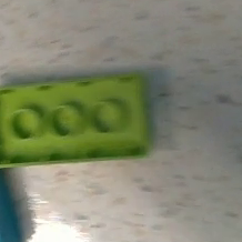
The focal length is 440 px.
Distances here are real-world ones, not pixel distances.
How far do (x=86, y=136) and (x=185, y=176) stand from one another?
0.140 ft

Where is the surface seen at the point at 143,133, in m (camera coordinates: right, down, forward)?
(0.008, 0.005, 0.163)

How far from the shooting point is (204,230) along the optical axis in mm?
173

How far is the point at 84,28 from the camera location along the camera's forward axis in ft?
0.576

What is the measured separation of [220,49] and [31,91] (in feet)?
0.247

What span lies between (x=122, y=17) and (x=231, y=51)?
0.147 ft

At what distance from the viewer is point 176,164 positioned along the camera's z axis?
173 millimetres

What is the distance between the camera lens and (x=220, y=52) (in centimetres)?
16.8

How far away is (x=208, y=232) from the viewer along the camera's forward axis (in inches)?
6.81

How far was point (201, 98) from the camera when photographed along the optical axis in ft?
0.558

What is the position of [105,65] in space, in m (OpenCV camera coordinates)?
(-0.007, -0.023, 0.175)

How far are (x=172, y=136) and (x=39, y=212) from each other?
6.4 centimetres

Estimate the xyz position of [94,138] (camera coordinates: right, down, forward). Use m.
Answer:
(-0.010, 0.006, 0.168)

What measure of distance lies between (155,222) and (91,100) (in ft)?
0.182

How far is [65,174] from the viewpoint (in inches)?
7.10

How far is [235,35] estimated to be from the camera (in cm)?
16.7

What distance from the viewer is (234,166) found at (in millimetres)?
170
